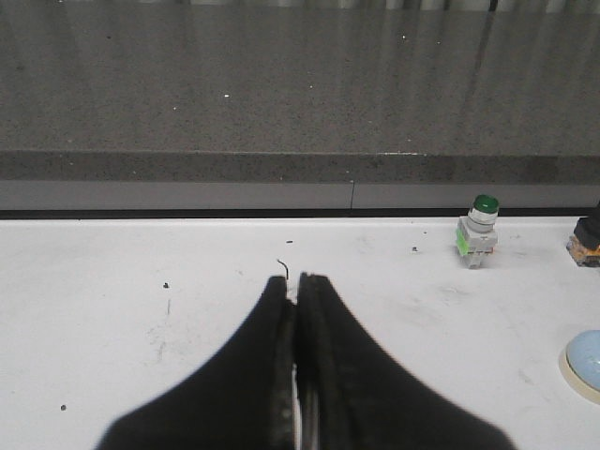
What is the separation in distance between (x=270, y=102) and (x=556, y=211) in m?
0.40

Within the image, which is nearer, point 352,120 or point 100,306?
point 100,306

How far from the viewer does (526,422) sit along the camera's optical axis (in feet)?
1.22

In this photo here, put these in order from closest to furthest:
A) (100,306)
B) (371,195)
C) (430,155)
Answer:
(100,306) → (430,155) → (371,195)

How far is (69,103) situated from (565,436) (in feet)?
2.10

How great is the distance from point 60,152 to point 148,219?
0.12 metres

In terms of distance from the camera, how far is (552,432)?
364mm

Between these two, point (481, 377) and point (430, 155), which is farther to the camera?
point (430, 155)

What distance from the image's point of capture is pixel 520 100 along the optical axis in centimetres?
64.5

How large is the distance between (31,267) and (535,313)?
52.2 centimetres

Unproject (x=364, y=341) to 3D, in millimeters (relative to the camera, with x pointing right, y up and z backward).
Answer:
(12, -26, -86)

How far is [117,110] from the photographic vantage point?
58.8cm

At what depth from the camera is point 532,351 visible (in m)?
0.43

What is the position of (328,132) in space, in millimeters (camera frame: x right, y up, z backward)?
(34, 87, -559)

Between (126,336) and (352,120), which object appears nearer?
(126,336)

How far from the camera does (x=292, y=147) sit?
1.733ft

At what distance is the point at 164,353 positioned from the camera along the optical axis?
414 mm

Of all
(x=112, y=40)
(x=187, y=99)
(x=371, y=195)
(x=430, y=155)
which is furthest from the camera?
(x=112, y=40)

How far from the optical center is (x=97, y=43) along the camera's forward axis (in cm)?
78.7

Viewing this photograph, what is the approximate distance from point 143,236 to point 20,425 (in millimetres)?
228

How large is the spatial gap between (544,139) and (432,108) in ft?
0.46

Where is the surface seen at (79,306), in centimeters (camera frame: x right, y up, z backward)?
(-21.7, -10.0, -45.3)

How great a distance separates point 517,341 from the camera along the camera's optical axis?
0.43 m
